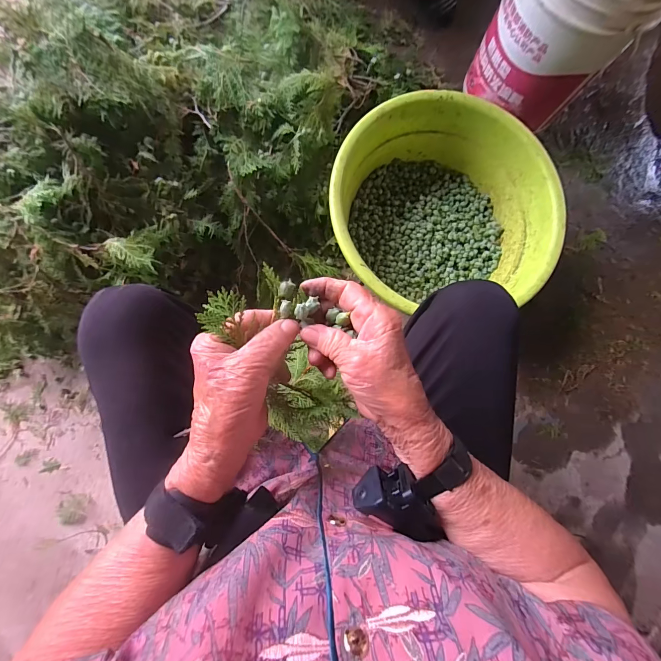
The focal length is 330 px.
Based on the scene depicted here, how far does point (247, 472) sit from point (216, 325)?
208 millimetres

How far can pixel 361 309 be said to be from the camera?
25.2 cm

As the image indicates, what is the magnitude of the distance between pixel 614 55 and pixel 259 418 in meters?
0.889

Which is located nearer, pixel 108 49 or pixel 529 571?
pixel 529 571

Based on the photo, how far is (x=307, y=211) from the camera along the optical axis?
0.697m

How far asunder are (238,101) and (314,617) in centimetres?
71.1

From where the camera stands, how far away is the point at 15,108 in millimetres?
511

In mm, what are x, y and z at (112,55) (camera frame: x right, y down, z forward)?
(-320, -403, 486)

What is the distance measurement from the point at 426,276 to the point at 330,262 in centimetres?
21.2

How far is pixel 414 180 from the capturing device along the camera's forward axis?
0.730 m

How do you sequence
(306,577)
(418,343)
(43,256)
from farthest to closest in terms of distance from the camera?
(43,256)
(418,343)
(306,577)

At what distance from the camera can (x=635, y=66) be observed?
2.631 ft

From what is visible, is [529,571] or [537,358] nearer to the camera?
[529,571]

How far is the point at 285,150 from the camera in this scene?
2.028 feet

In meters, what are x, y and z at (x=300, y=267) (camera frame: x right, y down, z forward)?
(-0.064, -0.134, 0.705)

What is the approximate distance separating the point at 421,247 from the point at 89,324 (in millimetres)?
599

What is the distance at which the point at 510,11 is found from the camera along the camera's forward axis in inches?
24.64

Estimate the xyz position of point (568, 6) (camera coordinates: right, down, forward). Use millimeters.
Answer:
(385, -524, 536)

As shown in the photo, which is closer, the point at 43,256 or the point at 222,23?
the point at 43,256

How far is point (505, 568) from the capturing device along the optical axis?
9.73 inches

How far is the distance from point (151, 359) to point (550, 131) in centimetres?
99.0

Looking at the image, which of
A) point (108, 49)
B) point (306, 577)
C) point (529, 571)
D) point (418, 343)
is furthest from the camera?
point (108, 49)

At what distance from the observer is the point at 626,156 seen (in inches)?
30.58
